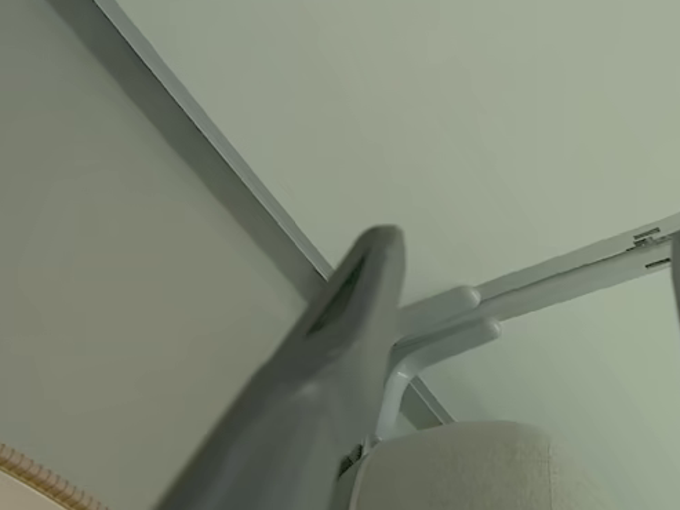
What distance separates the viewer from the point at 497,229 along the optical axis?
34.89 inches

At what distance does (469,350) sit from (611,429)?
310mm

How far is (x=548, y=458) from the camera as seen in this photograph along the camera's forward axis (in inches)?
28.23

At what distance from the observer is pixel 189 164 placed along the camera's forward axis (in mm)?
961

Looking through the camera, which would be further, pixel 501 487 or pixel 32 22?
pixel 32 22

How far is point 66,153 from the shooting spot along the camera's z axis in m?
0.800

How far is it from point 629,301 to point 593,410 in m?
0.239

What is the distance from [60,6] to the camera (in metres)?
0.872

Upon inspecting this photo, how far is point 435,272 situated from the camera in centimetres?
94.8

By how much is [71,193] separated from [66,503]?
15.64 inches

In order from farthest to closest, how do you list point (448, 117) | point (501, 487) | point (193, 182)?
point (193, 182) → point (448, 117) → point (501, 487)

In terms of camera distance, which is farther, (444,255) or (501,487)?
(444,255)

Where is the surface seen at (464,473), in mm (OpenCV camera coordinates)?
(135, 241, 729)

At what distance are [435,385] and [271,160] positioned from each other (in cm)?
44.6

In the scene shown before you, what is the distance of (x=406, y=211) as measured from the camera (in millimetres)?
891

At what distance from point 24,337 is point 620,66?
0.659 meters

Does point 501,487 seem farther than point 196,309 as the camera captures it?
No

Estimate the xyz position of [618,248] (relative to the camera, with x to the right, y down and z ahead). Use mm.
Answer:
(378, -9, 869)

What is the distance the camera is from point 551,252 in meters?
0.891

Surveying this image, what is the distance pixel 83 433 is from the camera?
693 millimetres

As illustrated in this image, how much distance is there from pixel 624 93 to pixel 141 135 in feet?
1.930

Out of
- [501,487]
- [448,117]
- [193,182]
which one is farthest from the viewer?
[193,182]

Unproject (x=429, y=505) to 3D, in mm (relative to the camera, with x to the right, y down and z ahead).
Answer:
(95, 269, 717)
